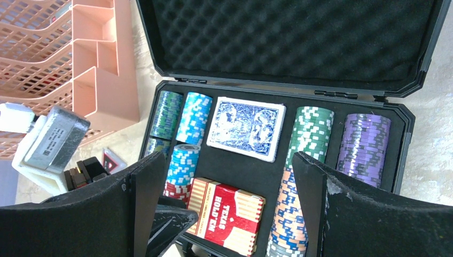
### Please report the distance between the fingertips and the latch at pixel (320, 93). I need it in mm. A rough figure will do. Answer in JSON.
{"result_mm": 152}

